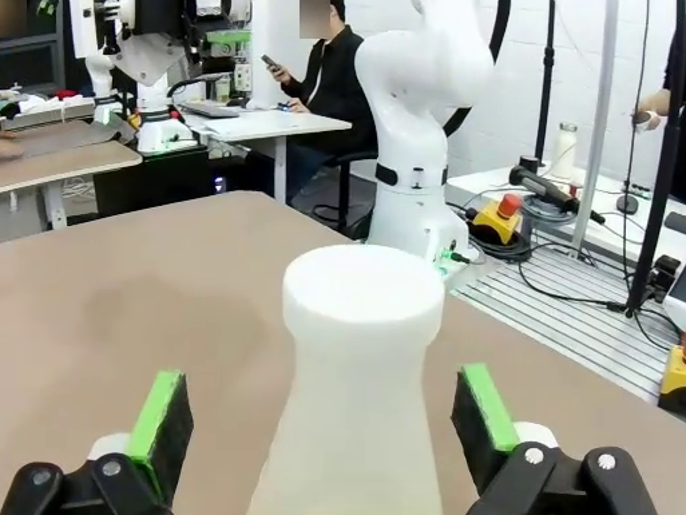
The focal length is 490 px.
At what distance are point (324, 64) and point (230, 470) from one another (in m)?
2.348

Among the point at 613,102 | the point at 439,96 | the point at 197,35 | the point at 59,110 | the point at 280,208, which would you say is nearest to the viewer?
the point at 197,35

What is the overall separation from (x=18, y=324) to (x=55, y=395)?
13.2 centimetres

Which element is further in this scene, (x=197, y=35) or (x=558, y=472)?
(x=197, y=35)

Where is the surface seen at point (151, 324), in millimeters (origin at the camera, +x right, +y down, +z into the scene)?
(-174, 62, 416)

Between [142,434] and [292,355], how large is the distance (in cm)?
28.6

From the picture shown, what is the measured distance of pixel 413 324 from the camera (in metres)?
0.136

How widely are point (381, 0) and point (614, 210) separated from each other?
103.73 inches

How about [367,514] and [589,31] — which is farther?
[589,31]

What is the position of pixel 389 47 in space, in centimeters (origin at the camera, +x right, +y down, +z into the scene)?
(7.2, -31.4, 67.7)

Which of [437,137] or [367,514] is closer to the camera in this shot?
[367,514]

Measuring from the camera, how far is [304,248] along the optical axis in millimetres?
577

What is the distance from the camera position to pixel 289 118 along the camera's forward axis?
2.072 metres

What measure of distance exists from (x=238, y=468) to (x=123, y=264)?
1.106 feet

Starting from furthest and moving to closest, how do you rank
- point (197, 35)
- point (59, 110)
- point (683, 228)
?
point (59, 110)
point (683, 228)
point (197, 35)

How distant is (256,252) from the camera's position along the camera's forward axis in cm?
56.5

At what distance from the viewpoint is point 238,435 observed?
302mm

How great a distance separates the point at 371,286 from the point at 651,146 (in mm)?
2367

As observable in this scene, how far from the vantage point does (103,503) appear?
0.085 meters

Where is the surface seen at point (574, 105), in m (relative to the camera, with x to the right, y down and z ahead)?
(1.237, -0.799, 2.285)

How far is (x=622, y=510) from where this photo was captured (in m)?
0.077

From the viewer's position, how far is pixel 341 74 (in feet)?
7.418

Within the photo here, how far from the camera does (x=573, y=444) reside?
0.970 ft
